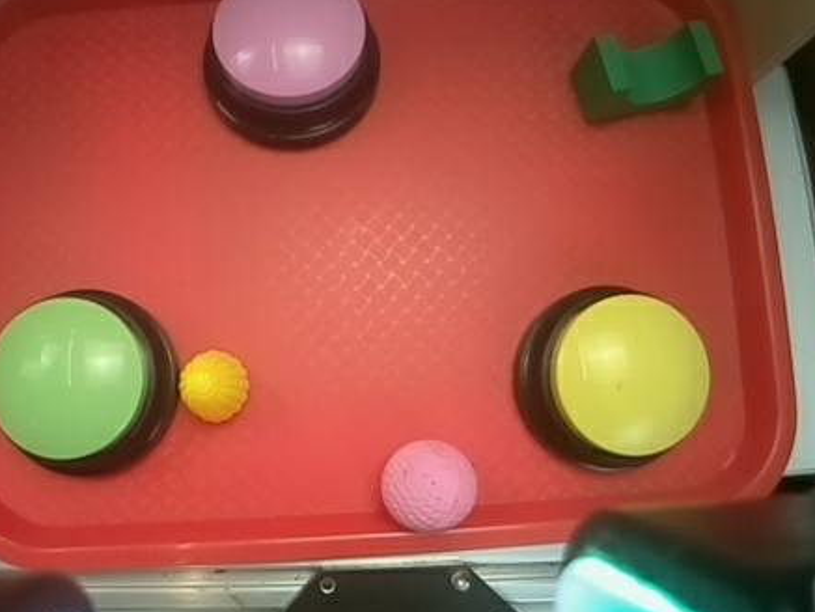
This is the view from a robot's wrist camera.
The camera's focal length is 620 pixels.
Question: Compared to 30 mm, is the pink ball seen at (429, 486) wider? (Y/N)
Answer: Y

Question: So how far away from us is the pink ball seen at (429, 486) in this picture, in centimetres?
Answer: 25.9 cm

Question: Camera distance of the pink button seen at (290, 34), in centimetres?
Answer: 28.1 cm

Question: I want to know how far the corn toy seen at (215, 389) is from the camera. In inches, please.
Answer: 10.5 in

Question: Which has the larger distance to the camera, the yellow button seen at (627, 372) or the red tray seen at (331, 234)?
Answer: the red tray

